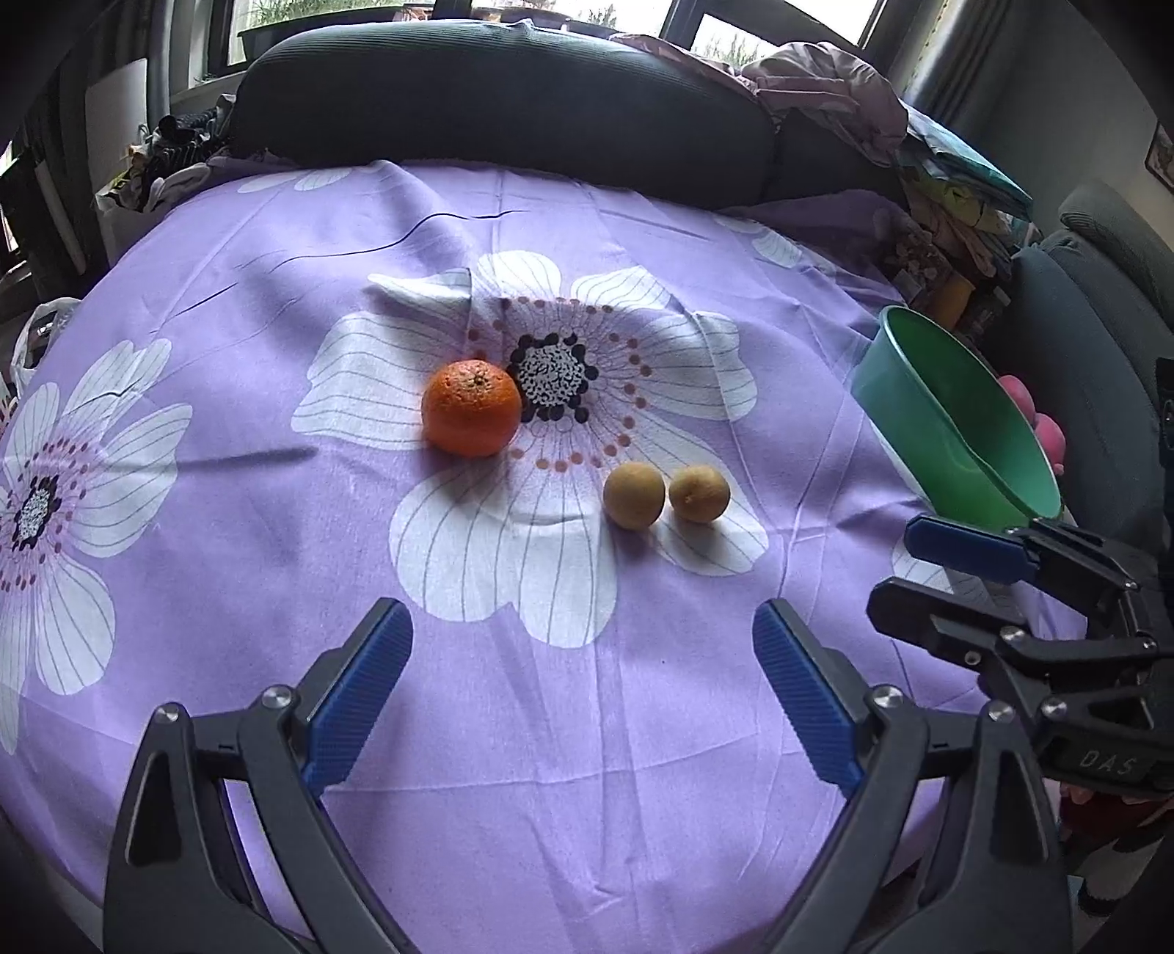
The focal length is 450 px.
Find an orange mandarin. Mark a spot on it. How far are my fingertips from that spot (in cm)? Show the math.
Where the fingertips would meet: pixel (588, 598), depth ≈ 13.1 cm
Orange mandarin: pixel (472, 408), depth ≈ 16.7 cm
Ahead = object depth − fingertip depth = 16.7 − 13.1 = 3.6 cm
Right of the fingertips ≈ -4.5 cm
Down from the fingertips ≈ -6.2 cm
Straight-line distance = √(ahead² + right² + down²) = √(3.6² + (-4.5)² + (-6.2)²) = 8.5 cm
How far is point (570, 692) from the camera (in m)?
0.140
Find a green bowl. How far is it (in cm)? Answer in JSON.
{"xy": [954, 441], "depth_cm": 18.2}
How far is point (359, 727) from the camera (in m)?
0.075
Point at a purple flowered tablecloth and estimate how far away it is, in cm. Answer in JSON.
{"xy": [243, 309], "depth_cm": 19.9}
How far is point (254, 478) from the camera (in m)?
0.132
